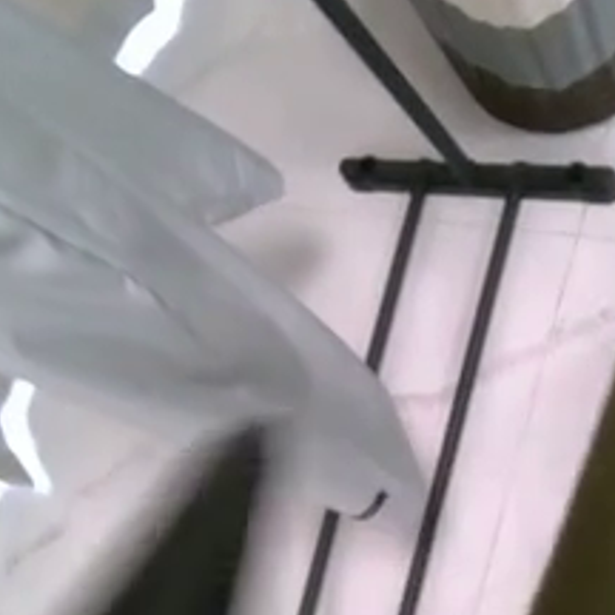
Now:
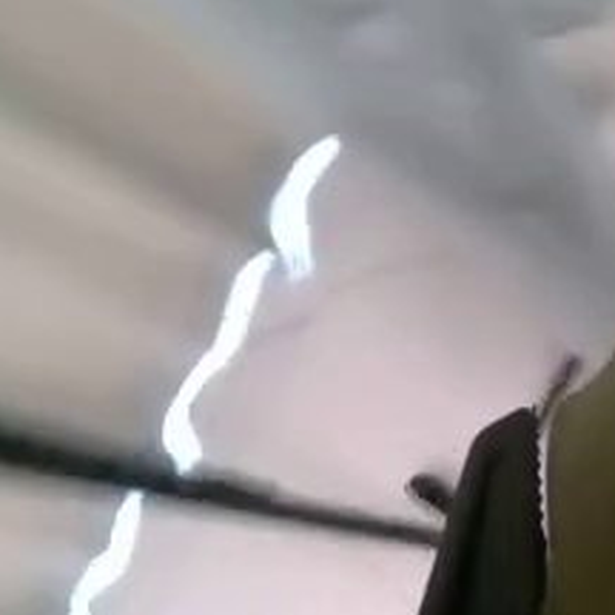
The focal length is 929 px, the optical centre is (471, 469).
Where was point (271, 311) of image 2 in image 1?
[17, 531]
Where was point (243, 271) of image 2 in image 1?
out of view
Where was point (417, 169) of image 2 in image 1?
[104, 374]
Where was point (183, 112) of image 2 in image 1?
out of view
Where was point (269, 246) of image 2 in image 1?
[0, 465]
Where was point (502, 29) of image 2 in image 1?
[175, 223]
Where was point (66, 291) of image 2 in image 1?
out of view
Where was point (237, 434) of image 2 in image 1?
out of view
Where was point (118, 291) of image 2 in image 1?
out of view
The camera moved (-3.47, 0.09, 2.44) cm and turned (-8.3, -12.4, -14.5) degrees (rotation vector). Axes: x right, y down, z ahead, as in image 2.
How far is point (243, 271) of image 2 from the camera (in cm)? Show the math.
Match in image 1: out of view, so can't triangulate
Estimated depth ≈ 154.8 cm
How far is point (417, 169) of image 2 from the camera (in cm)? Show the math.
Match in image 1: (104, 374)
Lens distortion: small
Without the rotation = (104, 374) rotated by (8.3, 12.4, 14.5) degrees = (362, 182)
Shift in x = 362 - 417 = -55 px
Pixels from centre = 362 - 471 = -109 px
Depth = (focal length * move right - pixels from centre * move ahead) / shift = (929 * (-3.47) - (-109) * 2.44) / (-55) = (-3223.63 - (-265.96)) / (-55) = -2957.67 / (-55) = 53.8 cm
